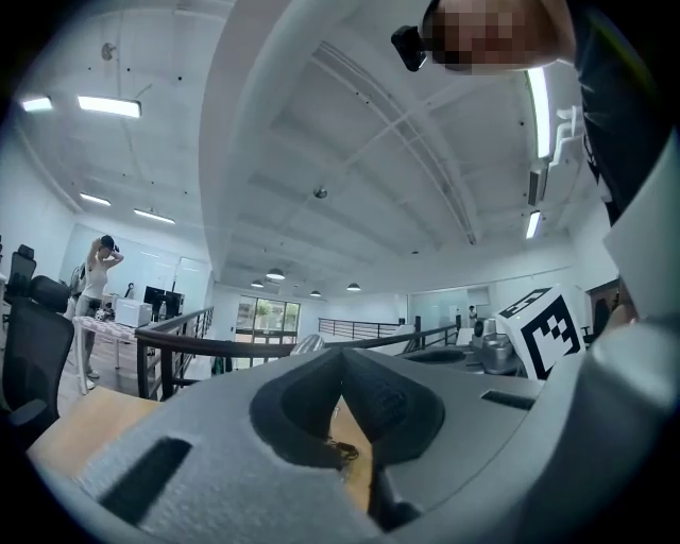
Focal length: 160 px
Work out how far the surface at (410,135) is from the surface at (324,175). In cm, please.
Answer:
approximately 168.6 cm
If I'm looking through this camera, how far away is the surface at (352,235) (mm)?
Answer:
approximately 4890 mm
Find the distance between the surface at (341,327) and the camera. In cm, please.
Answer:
approximately 717.0 cm
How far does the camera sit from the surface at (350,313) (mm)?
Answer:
approximately 7231 mm
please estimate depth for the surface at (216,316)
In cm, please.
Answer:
approximately 578.4 cm
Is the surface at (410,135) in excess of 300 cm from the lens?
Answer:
no
